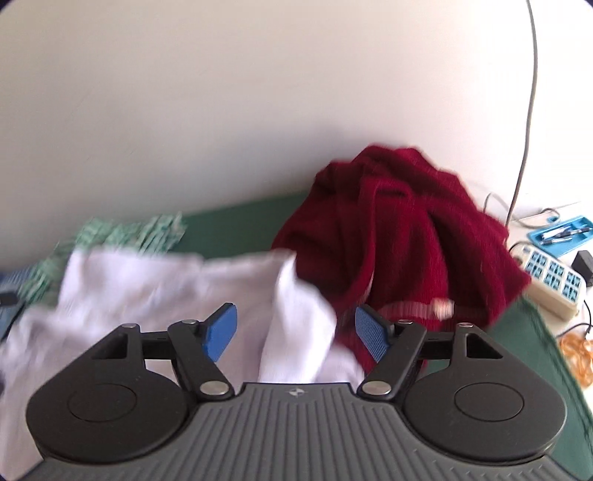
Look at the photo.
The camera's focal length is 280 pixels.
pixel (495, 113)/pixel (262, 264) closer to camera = pixel (262, 264)
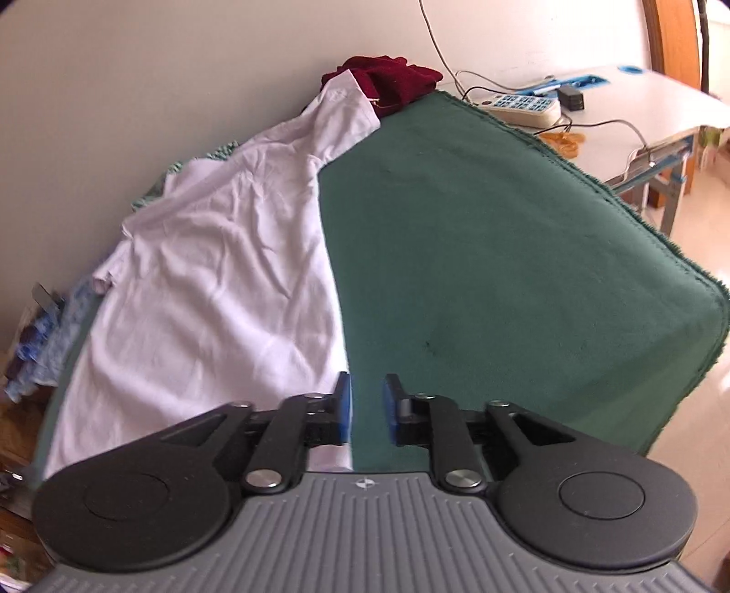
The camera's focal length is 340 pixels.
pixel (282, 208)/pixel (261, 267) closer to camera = pixel (261, 267)
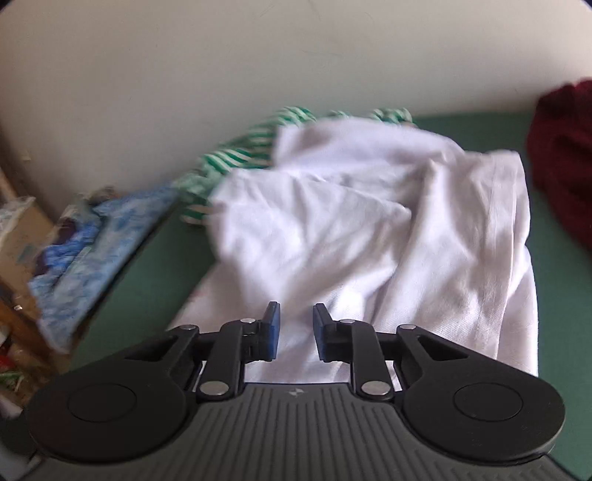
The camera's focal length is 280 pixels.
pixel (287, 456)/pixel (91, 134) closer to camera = pixel (287, 456)
